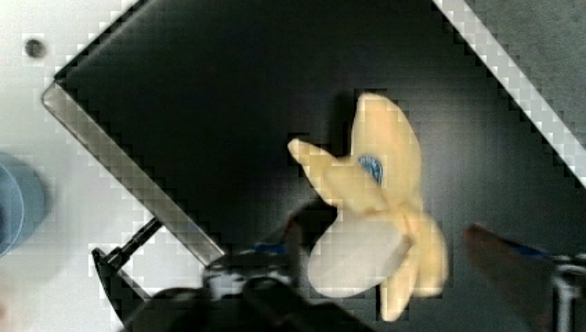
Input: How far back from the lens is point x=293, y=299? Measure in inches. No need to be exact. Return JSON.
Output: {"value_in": 4}
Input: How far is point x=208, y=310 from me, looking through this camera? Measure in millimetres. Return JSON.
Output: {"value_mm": 101}
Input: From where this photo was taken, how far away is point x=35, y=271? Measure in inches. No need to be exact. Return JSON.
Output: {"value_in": 19}
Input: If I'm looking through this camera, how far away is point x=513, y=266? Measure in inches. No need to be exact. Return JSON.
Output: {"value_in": 5}
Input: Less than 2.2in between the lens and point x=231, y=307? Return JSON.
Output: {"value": false}
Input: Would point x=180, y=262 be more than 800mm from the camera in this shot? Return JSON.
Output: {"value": false}
